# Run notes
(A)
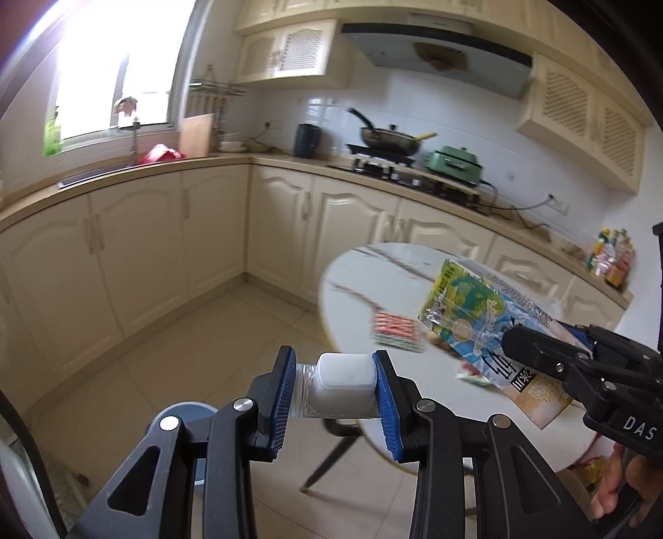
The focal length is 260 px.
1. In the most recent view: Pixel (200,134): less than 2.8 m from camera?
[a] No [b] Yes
[b] Yes
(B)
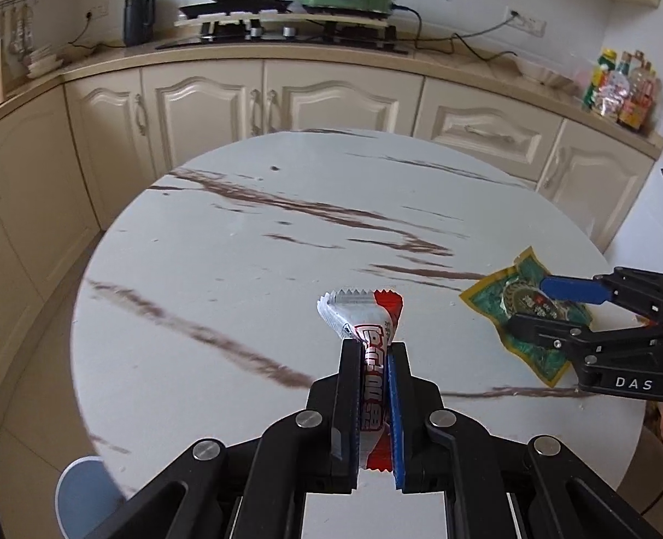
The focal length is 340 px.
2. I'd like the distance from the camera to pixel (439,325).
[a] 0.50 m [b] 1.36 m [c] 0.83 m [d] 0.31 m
[d] 0.31 m
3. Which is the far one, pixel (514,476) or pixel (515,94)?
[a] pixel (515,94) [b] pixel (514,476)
[a] pixel (515,94)
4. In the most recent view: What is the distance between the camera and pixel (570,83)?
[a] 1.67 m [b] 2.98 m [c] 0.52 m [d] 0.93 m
[d] 0.93 m
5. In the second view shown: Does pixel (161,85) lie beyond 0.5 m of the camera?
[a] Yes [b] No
[a] Yes
